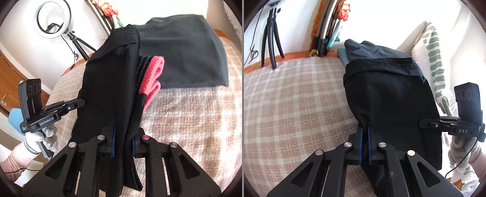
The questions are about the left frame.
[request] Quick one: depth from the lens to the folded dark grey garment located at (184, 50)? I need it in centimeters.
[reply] about 10.0 centimeters
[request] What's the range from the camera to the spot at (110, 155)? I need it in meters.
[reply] about 0.064 meters
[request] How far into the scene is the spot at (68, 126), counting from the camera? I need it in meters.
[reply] about 0.250 meters
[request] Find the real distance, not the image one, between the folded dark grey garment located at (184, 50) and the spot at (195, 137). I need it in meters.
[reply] about 0.125 meters
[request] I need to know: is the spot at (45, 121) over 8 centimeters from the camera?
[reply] yes
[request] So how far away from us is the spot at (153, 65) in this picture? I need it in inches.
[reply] about 3.2 inches
